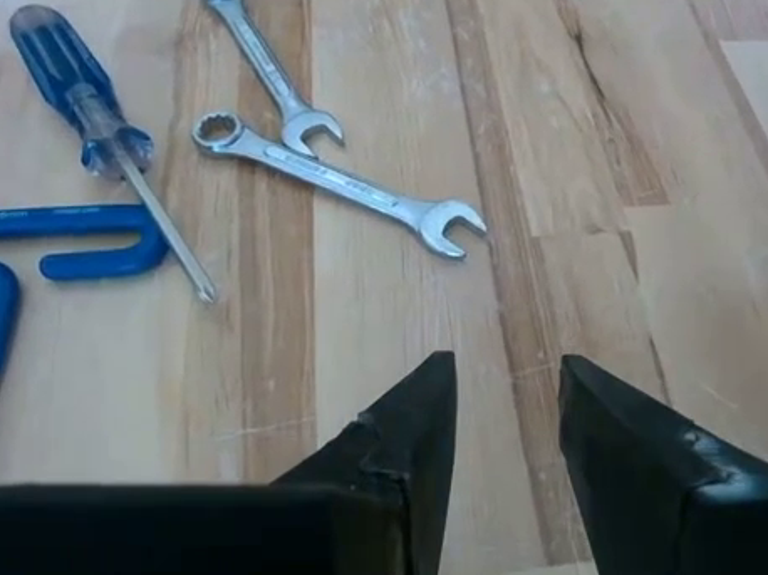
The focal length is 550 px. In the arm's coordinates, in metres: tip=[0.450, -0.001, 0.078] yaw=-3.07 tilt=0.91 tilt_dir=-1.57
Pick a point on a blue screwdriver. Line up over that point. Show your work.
Blue screwdriver: pixel (81, 98)
Going straight down, the gripper lands at: (466, 470)
Error right in the image ≈ -0.160 m
Error up in the image ≈ 0.138 m
Image right, in the arm's axes = (cos(yaw), sin(yaw)) = (cos(-3.07), sin(-3.07)) = (-0.997, -0.072)
Image up, in the arm's axes = (-sin(yaw), cos(yaw)) = (0.072, -0.997)
Move = error right × image right + error up × image up = -0.160 × (-0.997, -0.072) + 0.138 × (0.072, -0.997) = (0.169, -0.126) m
New position = tip + move = (0.450, -0.001) + (0.169, -0.126) = (0.619, -0.127) m
Distance to move = √(0.169² + (-0.126)²) = 0.211 m
Lined up already (within 0.02 m)? 0.211 ≥ 0.02, so no
